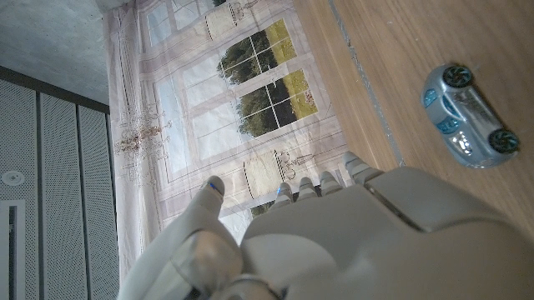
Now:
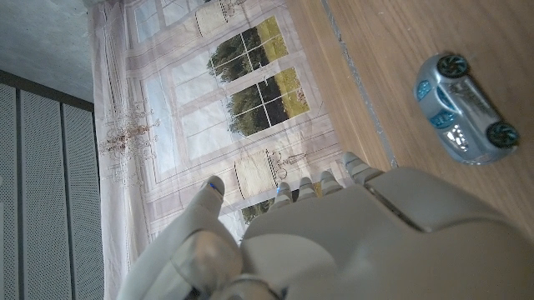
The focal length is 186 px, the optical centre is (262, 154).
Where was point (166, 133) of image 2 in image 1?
[177, 134]
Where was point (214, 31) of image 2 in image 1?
[223, 34]
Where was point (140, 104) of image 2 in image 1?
[153, 106]
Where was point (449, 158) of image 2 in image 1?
[455, 162]
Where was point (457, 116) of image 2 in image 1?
[462, 123]
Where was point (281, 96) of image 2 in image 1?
[289, 97]
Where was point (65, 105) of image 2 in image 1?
[80, 107]
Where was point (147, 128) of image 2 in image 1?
[159, 129]
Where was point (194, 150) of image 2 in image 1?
[205, 150]
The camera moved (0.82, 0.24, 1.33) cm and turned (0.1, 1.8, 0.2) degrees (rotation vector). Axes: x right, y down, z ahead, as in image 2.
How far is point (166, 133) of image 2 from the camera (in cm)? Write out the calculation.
In image 1: (177, 134)
Lens distortion: small
Corrected for the turn = (177, 134) rotated by (-0.1, -1.8, -0.2) degrees = (170, 134)
Shift in x = 170 - 166 = 4 px, too small to triangulate
Depth by eye ≈ 66.6 cm
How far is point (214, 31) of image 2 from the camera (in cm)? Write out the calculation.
In image 1: (223, 34)
Lens distortion: small, but non-square pixels can throw off triangulation
Depth by eye ≈ 69.3 cm
